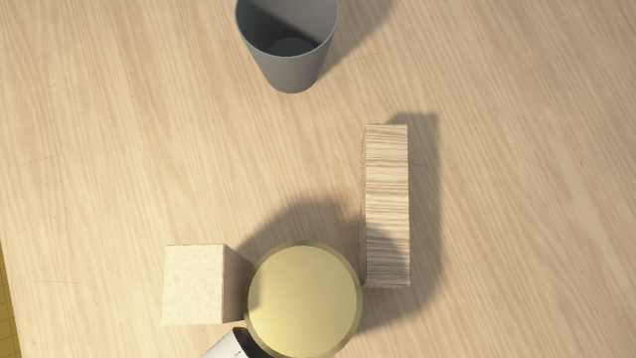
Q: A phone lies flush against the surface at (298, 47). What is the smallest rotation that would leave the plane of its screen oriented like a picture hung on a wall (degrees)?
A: 90°
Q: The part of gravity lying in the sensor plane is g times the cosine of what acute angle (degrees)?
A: 75°
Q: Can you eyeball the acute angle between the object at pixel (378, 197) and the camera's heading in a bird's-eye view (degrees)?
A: 0°
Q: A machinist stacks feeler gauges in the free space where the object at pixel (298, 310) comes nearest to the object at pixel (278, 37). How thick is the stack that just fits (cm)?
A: 14 cm
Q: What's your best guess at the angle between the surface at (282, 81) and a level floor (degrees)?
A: 81°
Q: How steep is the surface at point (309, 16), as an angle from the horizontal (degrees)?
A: 81°
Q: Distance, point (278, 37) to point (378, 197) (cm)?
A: 19 cm
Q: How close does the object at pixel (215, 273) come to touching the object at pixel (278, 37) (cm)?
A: 15 cm
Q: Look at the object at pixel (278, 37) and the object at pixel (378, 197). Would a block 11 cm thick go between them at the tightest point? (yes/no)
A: no
